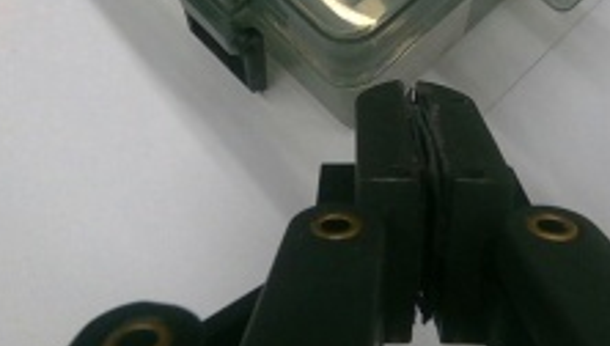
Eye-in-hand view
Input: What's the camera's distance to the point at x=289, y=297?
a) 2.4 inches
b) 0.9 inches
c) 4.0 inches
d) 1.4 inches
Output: a)
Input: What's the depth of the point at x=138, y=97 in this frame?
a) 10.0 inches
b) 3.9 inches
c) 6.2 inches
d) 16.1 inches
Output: c)
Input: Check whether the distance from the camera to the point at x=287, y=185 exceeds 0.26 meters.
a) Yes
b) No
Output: b)
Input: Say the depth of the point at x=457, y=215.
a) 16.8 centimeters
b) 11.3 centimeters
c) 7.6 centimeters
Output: c)
